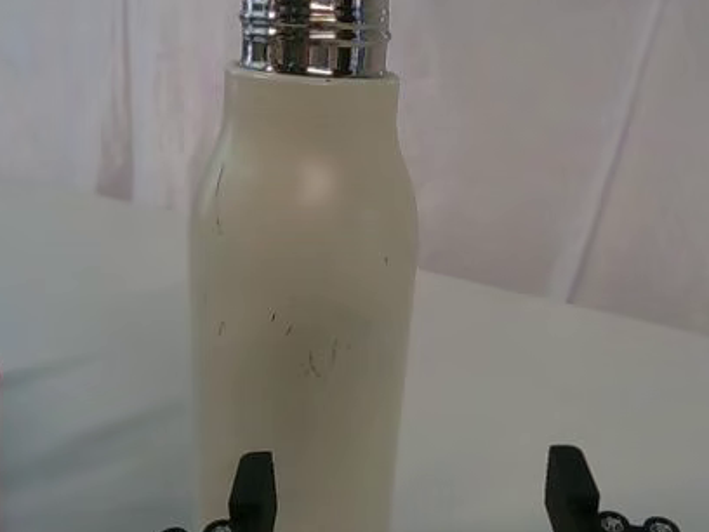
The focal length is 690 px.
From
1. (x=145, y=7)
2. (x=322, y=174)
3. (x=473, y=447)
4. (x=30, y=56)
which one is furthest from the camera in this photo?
(x=30, y=56)

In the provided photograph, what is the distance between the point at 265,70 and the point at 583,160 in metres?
0.454

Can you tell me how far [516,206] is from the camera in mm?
596

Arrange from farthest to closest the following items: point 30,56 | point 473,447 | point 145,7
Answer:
point 30,56, point 145,7, point 473,447

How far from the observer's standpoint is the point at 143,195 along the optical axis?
0.802 metres

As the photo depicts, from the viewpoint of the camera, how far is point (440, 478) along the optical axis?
1.120ft

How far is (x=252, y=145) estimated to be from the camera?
16.2 centimetres

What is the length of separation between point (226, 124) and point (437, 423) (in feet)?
0.862

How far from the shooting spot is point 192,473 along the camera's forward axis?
0.336 metres

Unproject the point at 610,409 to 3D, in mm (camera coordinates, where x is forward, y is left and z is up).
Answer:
(409, -155, -87)

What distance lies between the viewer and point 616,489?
1.109 ft

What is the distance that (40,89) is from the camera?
827mm

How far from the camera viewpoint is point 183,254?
620 millimetres

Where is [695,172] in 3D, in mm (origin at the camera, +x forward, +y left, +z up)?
(525, -270, 74)

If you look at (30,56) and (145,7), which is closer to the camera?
(145,7)

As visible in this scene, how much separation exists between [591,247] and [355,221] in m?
0.458

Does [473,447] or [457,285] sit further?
[457,285]

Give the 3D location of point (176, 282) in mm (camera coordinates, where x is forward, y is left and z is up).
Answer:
(557, 142, -13)

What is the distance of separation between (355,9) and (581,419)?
1.018ft

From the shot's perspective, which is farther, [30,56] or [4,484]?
[30,56]

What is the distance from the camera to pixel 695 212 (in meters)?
0.533

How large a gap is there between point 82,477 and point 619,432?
0.938 feet

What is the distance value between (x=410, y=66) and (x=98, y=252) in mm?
323
